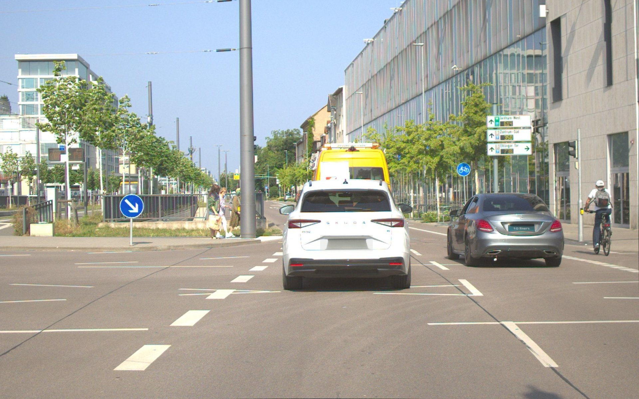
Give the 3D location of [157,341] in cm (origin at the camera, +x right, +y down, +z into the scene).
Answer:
(-154, 141, 1102)

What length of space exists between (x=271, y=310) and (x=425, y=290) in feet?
10.9

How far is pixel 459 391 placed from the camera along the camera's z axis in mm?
8475

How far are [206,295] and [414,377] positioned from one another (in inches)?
279

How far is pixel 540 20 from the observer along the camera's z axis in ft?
184

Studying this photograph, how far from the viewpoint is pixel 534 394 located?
8285 mm

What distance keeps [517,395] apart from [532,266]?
13580mm

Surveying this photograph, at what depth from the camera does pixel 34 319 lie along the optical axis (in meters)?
12.9

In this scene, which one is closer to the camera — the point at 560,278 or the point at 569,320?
the point at 569,320

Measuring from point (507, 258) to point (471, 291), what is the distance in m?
5.48

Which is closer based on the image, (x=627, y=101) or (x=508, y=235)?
(x=508, y=235)

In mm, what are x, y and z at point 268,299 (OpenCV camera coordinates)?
(-642, 1368, 15028)

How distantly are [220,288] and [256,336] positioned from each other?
540cm

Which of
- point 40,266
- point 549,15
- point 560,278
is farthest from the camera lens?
point 549,15

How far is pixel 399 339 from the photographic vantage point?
11.0 metres

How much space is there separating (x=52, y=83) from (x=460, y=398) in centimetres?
3471

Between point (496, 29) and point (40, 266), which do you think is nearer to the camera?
point (40, 266)

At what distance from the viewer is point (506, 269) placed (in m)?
20.5

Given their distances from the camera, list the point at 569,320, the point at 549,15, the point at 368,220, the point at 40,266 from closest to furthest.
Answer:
the point at 569,320 → the point at 368,220 → the point at 40,266 → the point at 549,15

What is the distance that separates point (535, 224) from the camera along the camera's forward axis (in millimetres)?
20534

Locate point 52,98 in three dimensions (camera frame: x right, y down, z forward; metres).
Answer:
(-9.44, -3.42, 40.55)

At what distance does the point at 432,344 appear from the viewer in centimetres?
1076

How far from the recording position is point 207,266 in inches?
876
